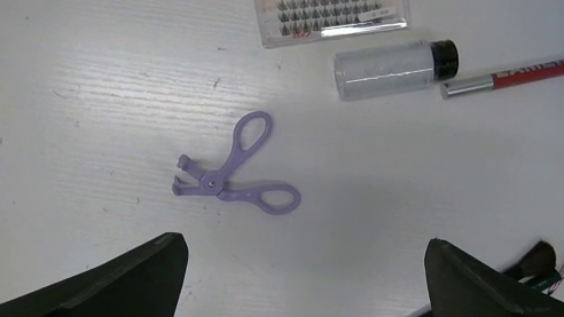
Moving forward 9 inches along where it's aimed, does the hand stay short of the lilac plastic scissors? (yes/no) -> No.
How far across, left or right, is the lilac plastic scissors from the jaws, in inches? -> Around 3.1 inches left.
